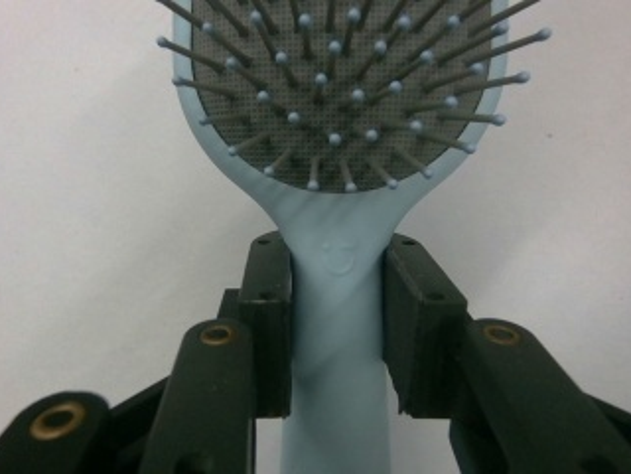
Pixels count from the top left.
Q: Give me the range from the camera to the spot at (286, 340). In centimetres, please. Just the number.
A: 7.7
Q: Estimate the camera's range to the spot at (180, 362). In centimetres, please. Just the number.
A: 6.3
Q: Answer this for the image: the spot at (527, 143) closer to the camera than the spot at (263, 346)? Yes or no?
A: no
